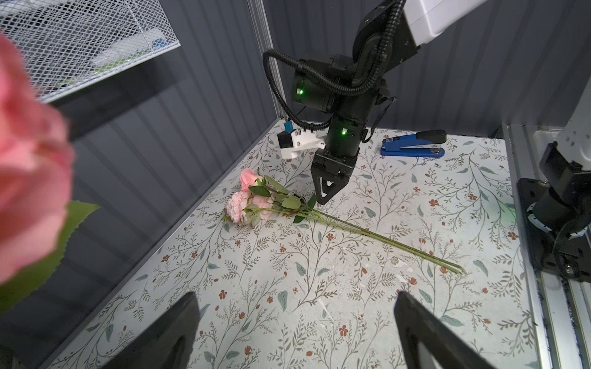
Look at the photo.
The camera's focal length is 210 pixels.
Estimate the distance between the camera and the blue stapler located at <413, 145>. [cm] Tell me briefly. Estimated at 54.3cm.
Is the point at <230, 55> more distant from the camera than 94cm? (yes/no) No
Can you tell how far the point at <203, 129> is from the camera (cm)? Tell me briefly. The depth is 61.6cm.
